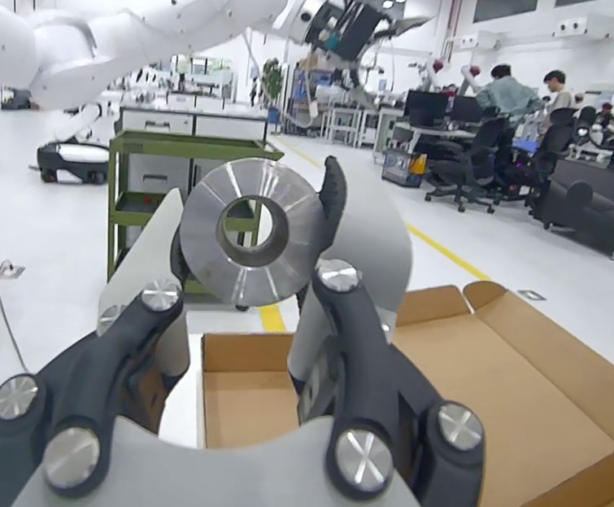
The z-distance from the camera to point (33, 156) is 3.5 m.
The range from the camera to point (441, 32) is 6.4 m.
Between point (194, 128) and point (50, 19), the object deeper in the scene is point (194, 128).
